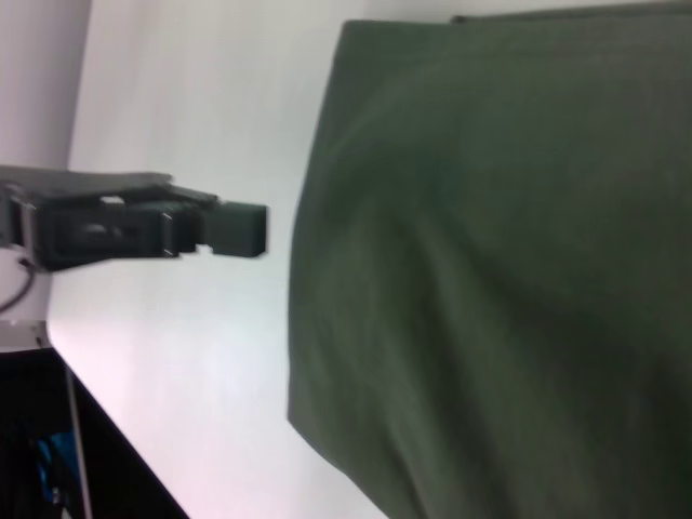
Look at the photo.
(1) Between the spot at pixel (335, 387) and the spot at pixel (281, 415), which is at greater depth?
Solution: the spot at pixel (281, 415)
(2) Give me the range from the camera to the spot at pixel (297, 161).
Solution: 0.398 meters
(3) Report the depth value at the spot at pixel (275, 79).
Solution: 0.422 meters
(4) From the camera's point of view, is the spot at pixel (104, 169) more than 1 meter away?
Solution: nope
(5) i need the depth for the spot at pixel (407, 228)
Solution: 0.300 meters
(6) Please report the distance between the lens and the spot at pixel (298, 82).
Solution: 0.402 meters
